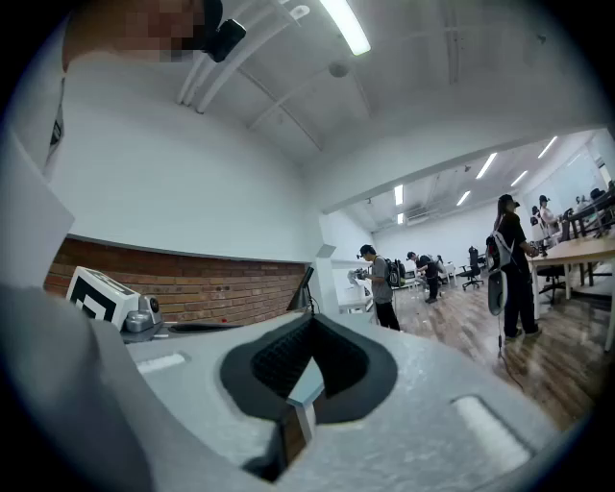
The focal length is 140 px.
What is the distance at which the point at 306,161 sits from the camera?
2.29 m

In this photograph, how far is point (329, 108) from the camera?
1565mm

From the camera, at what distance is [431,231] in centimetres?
394.2

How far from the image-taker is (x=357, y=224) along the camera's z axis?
14.732ft

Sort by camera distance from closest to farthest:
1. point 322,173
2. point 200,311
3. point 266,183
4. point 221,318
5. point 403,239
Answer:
point 200,311 < point 221,318 < point 266,183 < point 322,173 < point 403,239

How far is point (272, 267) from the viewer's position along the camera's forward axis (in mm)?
1471

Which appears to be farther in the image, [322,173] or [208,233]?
[322,173]

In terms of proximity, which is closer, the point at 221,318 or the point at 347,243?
the point at 221,318

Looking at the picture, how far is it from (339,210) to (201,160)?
2923mm

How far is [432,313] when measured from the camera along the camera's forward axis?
2312 millimetres

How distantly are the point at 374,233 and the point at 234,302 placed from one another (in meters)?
5.04

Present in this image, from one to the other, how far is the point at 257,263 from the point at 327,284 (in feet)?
3.32

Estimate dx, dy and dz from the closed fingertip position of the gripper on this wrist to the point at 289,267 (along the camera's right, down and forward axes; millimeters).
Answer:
(-243, 241, 1583)

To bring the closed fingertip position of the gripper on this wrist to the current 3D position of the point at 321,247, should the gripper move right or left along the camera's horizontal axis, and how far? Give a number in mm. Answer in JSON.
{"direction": "right", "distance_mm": 141}

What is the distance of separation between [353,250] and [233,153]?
3009 millimetres

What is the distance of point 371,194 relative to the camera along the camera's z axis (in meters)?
1.79

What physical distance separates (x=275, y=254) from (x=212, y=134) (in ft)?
4.38

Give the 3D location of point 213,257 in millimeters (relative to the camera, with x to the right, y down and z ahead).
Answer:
(-680, 100, 905)

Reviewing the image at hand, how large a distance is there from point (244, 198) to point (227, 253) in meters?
0.55

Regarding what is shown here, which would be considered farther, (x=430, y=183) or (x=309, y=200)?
(x=430, y=183)

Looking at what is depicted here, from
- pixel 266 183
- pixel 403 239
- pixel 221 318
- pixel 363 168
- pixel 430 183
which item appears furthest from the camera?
pixel 403 239

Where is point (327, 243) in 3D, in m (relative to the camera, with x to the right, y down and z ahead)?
(0.214, 0.010, 1.884)

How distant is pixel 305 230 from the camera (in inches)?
76.61

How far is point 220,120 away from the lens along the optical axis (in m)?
1.12

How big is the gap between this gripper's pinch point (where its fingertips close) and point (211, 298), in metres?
1.11

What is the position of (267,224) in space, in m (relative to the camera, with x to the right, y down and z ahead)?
(-0.427, -0.182, 1.393)

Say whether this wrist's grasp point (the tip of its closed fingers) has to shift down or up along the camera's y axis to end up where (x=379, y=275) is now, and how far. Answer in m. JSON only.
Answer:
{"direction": "down", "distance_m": 0.391}
